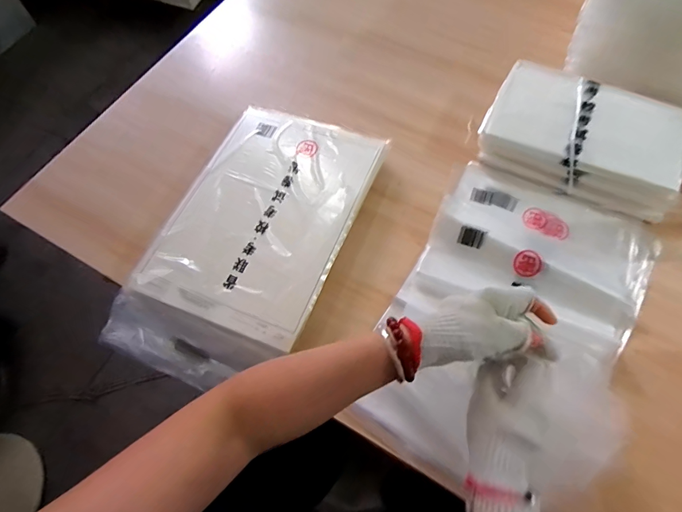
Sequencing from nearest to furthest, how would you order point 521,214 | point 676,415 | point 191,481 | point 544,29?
point 191,481, point 676,415, point 521,214, point 544,29

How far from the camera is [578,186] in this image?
0.631 metres

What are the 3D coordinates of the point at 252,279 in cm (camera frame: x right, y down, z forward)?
(-12.9, 3.4, 58.0)

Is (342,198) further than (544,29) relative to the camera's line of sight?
No

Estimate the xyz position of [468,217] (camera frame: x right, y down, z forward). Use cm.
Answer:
(19.5, -5.9, 61.1)

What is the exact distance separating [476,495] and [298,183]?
483 millimetres

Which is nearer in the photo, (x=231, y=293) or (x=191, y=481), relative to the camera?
(x=191, y=481)

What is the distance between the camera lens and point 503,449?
1.159 feet

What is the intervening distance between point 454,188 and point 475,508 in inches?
18.83

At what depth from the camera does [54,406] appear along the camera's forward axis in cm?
134.4

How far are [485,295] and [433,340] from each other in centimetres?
7.0

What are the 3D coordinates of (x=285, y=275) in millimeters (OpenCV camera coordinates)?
(-80, 28, 569)

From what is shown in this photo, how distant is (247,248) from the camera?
1.979 feet

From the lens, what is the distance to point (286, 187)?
648 millimetres

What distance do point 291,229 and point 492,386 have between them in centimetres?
36.1

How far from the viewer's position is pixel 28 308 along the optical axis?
144.6 cm

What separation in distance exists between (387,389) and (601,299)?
0.328 meters

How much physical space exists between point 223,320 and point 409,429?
0.288m

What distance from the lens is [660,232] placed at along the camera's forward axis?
24.06 inches

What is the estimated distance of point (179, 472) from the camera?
0.982 feet

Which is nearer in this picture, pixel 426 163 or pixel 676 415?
pixel 676 415

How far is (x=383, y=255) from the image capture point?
637 mm

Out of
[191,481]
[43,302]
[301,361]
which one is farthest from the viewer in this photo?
[43,302]
